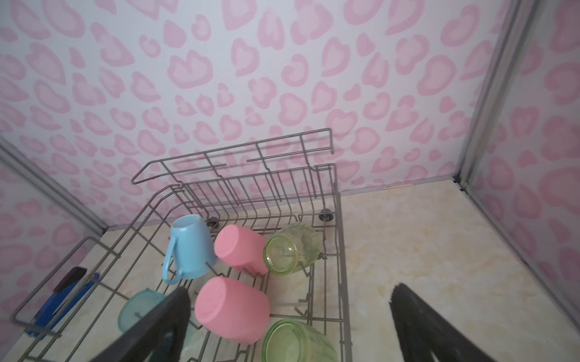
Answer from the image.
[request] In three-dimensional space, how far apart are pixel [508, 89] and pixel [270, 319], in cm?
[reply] 61.5 cm
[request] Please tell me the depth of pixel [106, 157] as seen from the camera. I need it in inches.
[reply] 22.7 in
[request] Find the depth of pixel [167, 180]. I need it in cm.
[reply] 61.9 cm
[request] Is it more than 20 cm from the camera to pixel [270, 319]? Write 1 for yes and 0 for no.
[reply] 1
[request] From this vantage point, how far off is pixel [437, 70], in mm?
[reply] 402 mm
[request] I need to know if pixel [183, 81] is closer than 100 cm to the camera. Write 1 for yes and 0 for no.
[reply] 1
